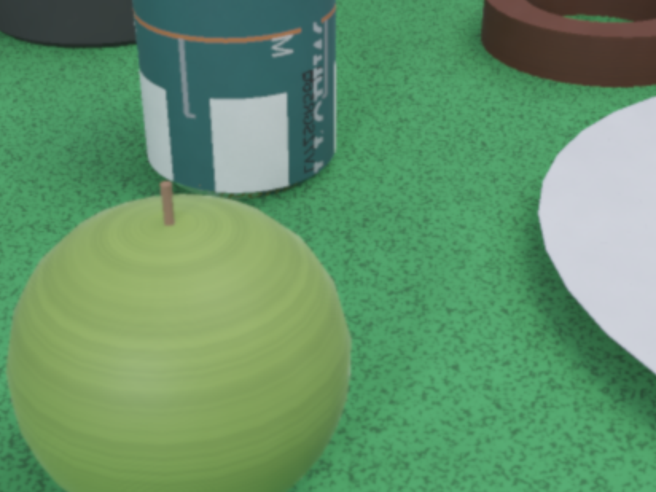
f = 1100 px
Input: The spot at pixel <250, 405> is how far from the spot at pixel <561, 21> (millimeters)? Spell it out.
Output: Three hundred twenty-eight millimetres.
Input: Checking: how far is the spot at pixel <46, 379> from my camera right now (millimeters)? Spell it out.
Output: Two hundred thirty-four millimetres.
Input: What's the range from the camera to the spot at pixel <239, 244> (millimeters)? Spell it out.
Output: Two hundred forty-four millimetres.
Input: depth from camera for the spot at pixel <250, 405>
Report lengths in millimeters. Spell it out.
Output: Two hundred thirty-one millimetres.
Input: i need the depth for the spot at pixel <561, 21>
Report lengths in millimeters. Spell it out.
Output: Five hundred three millimetres.
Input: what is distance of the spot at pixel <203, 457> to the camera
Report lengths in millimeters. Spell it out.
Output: Two hundred thirty-one millimetres.
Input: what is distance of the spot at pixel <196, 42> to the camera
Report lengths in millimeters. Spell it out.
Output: Three hundred seventy-five millimetres.
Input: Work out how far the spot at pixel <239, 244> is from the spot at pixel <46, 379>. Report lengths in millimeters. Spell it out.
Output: Fifty-one millimetres.
